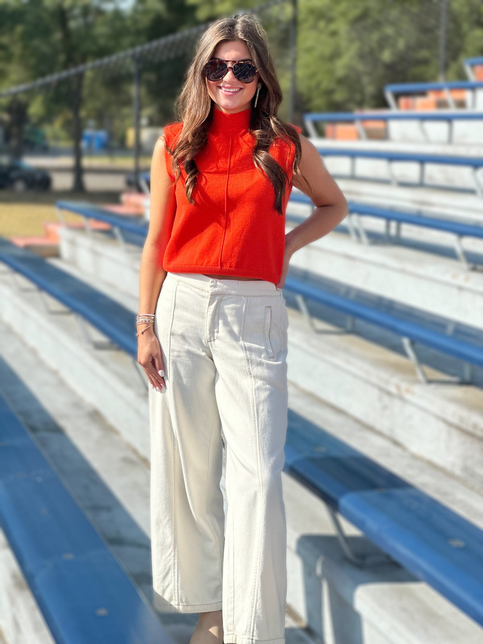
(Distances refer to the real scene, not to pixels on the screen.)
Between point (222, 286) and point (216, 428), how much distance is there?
0.34 m

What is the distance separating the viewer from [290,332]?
405cm

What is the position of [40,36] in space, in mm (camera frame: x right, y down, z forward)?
(-5371, -7647, 21500)

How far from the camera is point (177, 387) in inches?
71.3

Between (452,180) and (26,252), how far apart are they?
3920 mm

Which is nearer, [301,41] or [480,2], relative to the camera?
[480,2]

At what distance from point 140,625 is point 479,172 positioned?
15.5ft

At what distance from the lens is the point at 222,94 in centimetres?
176

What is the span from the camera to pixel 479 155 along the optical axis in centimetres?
616

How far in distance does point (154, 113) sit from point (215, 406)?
29247 millimetres

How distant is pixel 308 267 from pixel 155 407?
3560 millimetres

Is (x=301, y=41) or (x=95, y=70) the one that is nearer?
(x=95, y=70)

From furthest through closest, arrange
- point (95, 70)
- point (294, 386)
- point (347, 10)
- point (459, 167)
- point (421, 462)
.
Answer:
point (347, 10) > point (95, 70) > point (459, 167) > point (294, 386) > point (421, 462)

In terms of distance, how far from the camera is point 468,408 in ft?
9.66

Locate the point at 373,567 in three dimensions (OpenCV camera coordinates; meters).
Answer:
(0.40, 0.75, 2.45)

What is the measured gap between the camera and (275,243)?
1.81 m

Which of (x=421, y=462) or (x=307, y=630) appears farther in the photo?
(x=421, y=462)

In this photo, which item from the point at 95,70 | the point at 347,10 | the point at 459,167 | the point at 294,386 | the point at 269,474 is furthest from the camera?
the point at 347,10

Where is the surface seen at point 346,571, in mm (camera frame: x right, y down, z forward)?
(312, 741, 2387)

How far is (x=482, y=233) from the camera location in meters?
3.73

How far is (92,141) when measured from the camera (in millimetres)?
50531

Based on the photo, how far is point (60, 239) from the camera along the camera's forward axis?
25.9ft

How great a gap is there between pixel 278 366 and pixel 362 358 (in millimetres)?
1878
